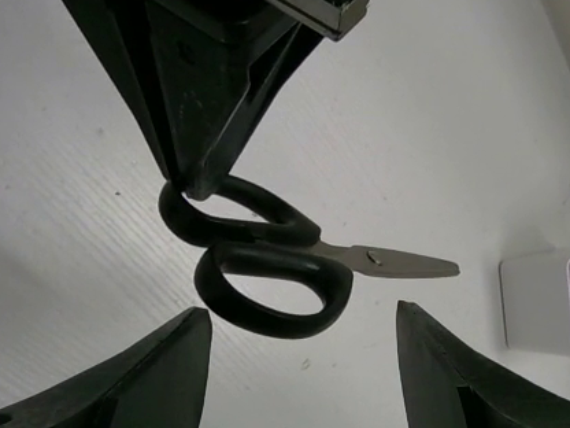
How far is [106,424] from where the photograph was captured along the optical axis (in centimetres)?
7.8

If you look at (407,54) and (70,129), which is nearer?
(70,129)

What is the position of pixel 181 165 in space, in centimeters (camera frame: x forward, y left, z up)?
(15.5, 2.9, 1.3)

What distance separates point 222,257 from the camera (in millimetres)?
148

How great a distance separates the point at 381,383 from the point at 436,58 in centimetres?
29.2

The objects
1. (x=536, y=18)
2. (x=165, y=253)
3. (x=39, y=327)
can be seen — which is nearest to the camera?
(x=39, y=327)

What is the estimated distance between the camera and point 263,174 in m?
0.36

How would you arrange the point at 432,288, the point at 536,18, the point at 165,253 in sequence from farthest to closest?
the point at 536,18 → the point at 432,288 → the point at 165,253

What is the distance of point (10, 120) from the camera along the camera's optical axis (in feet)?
0.89

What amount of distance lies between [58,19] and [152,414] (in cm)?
25.0

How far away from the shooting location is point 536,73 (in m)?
0.61

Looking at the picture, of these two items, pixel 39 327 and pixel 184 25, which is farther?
pixel 39 327

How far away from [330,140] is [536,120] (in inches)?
13.03

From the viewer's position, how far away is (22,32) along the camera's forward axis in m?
0.28

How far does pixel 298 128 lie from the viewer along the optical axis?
15.02 inches

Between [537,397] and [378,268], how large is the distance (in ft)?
0.42

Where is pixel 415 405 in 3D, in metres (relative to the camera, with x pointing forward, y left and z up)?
(0.118, -0.030, -0.043)

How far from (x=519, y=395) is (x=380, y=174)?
0.36m

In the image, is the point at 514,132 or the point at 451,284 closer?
the point at 451,284

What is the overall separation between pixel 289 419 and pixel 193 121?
27.5cm

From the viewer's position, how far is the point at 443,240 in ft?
1.56

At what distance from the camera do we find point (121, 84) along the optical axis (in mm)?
140

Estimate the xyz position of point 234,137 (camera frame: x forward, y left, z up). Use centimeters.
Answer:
(15.6, 1.4, 2.1)
